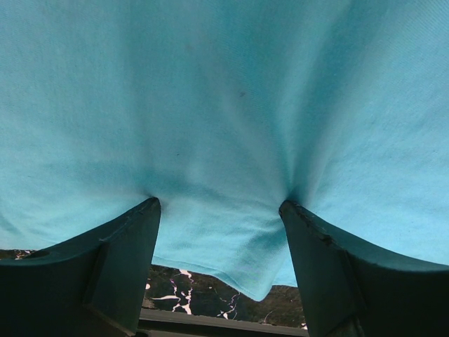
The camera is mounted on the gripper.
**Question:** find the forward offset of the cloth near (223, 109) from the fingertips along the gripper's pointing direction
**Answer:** 1.0 centimeters

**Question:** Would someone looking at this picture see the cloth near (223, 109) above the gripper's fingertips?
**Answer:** Yes

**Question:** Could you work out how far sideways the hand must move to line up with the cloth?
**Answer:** Right by 0.1 centimeters

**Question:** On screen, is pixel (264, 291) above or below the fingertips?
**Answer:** Below

